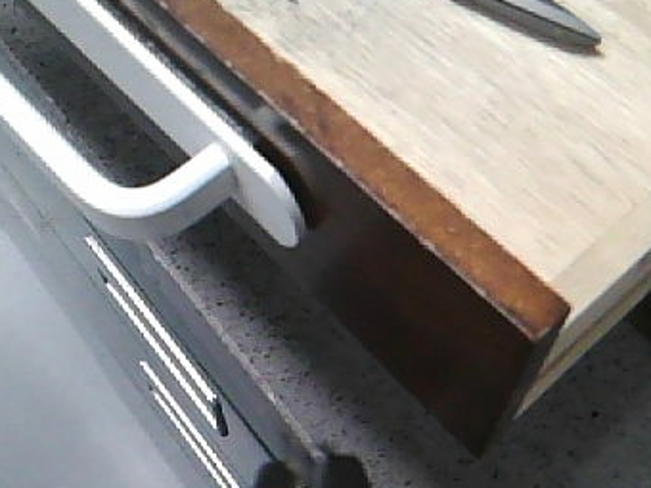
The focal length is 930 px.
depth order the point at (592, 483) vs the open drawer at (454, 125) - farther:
The point at (592, 483).
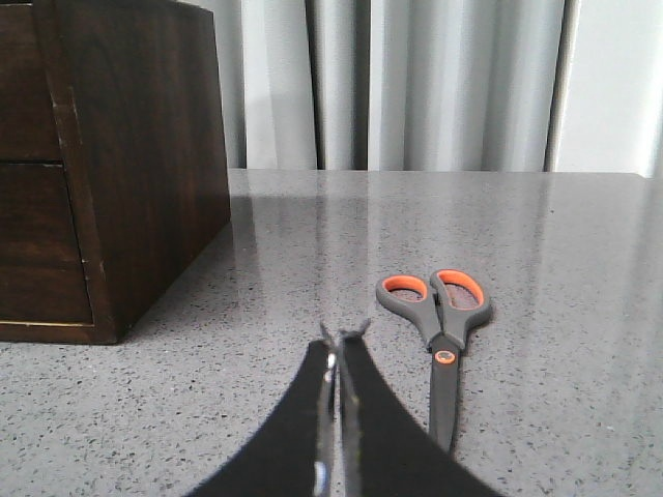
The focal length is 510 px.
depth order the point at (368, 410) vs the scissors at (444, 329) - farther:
The scissors at (444, 329).
